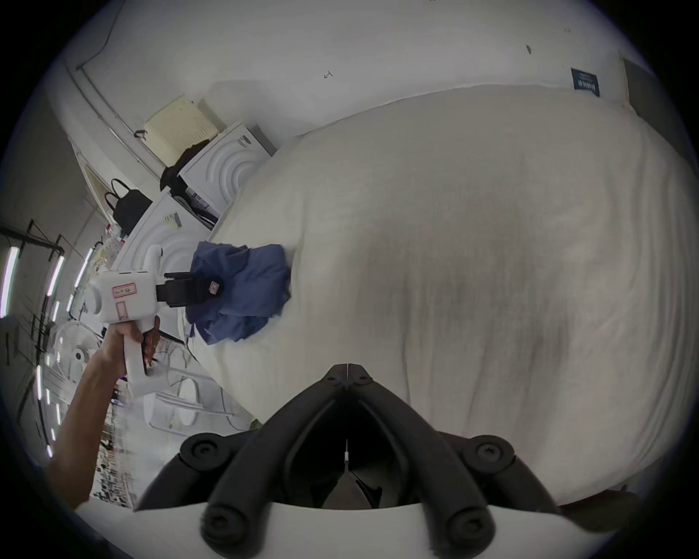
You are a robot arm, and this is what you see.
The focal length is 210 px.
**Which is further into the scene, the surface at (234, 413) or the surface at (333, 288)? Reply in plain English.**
Of the surface at (234, 413) and the surface at (333, 288), the one with the larger depth is the surface at (234, 413).

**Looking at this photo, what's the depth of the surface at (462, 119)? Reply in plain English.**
The distance from the camera to the surface at (462, 119) is 34.6 centimeters.

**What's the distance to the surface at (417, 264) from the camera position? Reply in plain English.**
From the lens, the surface at (417, 264) is about 23.1 centimeters away.

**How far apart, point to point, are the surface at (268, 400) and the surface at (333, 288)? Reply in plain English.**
Measured in 3D, the distance from the surface at (268, 400) to the surface at (333, 288) is 18.2 centimeters.

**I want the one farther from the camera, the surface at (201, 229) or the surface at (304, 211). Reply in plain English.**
Of the two, the surface at (201, 229) and the surface at (304, 211), the farther is the surface at (201, 229).

